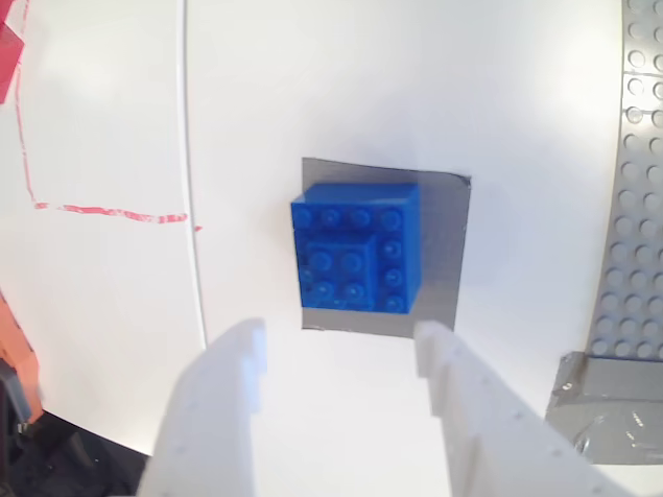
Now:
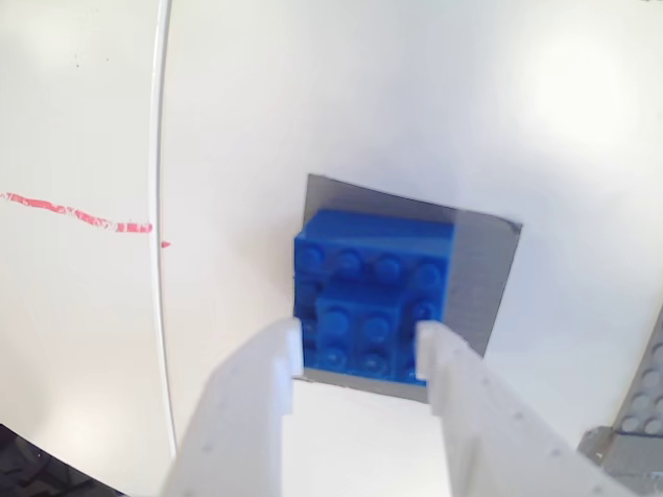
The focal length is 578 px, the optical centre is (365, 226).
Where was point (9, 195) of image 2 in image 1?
[66, 207]
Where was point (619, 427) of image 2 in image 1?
[591, 351]
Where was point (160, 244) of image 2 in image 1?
[194, 229]
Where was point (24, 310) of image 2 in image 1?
[82, 305]
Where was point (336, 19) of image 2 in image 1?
[309, 37]
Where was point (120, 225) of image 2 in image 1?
[161, 217]
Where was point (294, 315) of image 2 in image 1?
[297, 266]
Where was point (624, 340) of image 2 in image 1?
[578, 269]
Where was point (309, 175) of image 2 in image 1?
[303, 159]
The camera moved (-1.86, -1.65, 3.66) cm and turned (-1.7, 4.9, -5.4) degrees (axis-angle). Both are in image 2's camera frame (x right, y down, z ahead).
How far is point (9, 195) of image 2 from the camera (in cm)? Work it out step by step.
Match in image 1: (66, 207)
Lens distortion: too large to triangulate
Depth by eye ≈ 16.2 cm
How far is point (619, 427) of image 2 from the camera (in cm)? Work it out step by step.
Match in image 1: (591, 351)
Lens distortion: too large to triangulate
Depth by eye ≈ 13.9 cm
